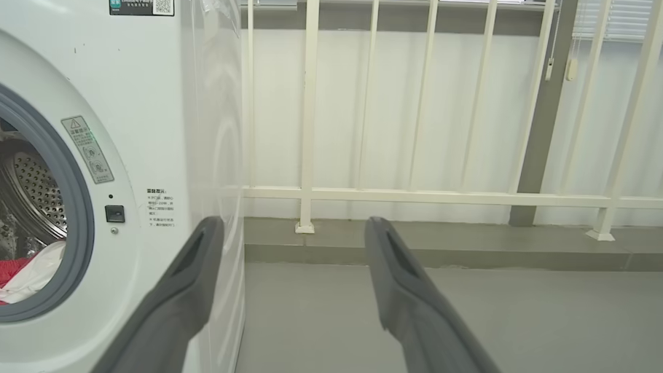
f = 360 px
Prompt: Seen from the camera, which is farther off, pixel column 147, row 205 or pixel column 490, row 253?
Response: Pixel column 490, row 253.

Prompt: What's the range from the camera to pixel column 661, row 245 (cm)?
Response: 152 centimeters.

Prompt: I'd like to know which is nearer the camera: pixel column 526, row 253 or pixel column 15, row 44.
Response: Pixel column 15, row 44.

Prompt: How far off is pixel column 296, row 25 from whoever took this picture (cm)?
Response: 136 centimeters.

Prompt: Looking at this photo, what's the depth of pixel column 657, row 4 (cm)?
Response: 136 centimeters.

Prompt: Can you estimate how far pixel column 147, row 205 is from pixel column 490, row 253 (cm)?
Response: 130 centimeters.

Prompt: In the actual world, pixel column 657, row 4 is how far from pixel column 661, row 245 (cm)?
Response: 89 centimeters.

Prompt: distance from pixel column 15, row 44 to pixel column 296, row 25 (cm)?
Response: 113 centimeters.

